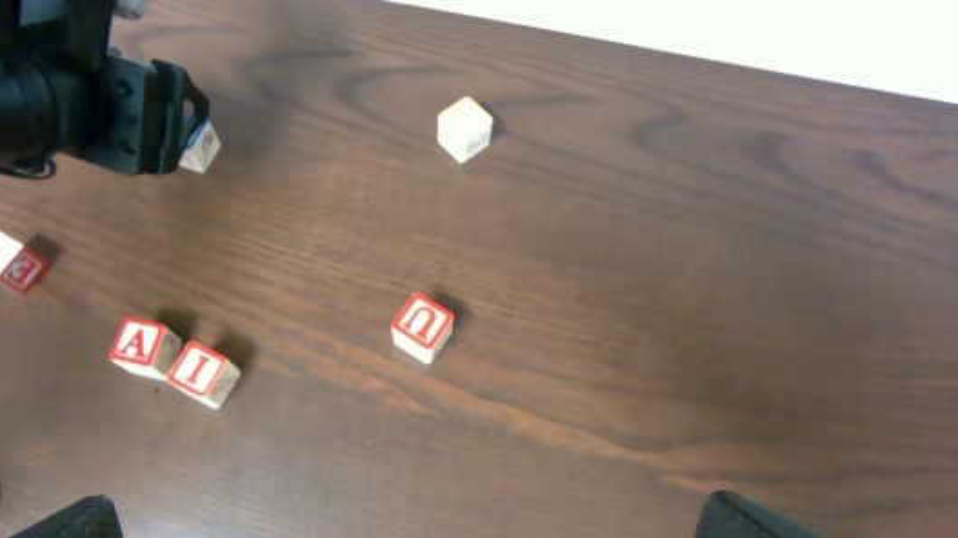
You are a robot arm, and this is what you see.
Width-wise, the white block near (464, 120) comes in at 0.040 m.
